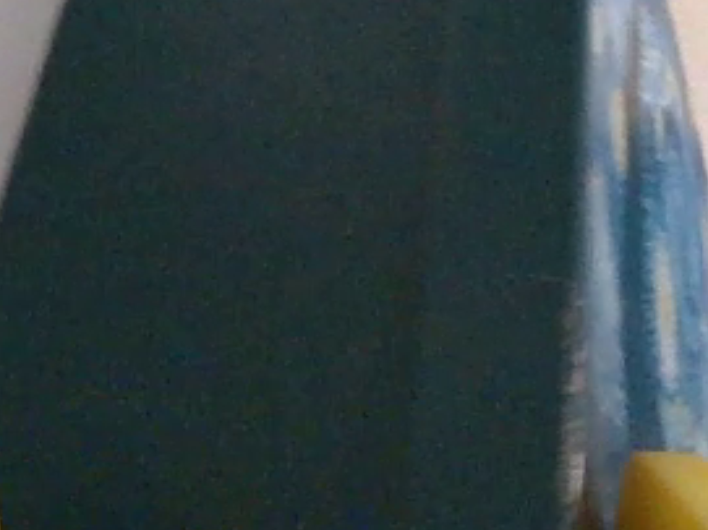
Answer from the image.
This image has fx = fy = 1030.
In this picture, how far from the camera is the surface at column 346, row 134? Give it in millimeters. No need to be exact.
Somewhere near 114 mm.

In three-dimensional space, how far apart are the surface at column 563, row 327 and the blue tin near column 338, row 207? Give it in millimeters. No need to be exact.
The distance is about 28 mm.

How far off is the blue tin near column 338, row 207 from whoever took this picture? Give it in millimeters. No need to be exact.
111 mm, roughly.

Compute the depth of the surface at column 43, row 445 in camera coordinates. Give it in millimeters. No need to be exact.
About 111 mm.

Compute the depth of the surface at column 228, row 251 in camera coordinates. Give it in millimeters. No need to be exact.
Close to 113 mm.

What's the depth to the surface at column 87, row 460? Give it in millimeters. No need to be exact.
107 mm.

Tell me how far into the scene the surface at column 398, row 455 sits, measured from the camera. Give it in millimeters. No need to be exact.
It's roughly 97 mm from the lens.

What's the distance to the surface at column 547, row 241 from the camera position? Give it in millimeters. No need to be exact.
Its depth is about 98 mm.

